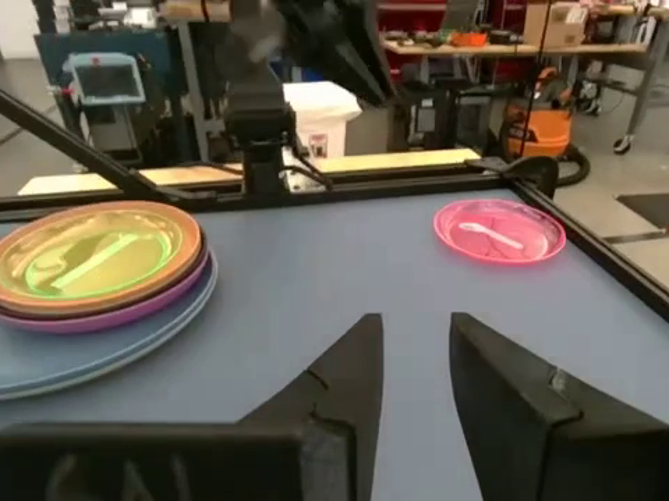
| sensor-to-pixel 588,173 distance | 9 feet |
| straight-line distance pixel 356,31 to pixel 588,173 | 10 feet |
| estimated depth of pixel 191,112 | 9 feet |
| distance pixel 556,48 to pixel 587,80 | 3 feet |
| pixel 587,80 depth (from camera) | 11 feet |
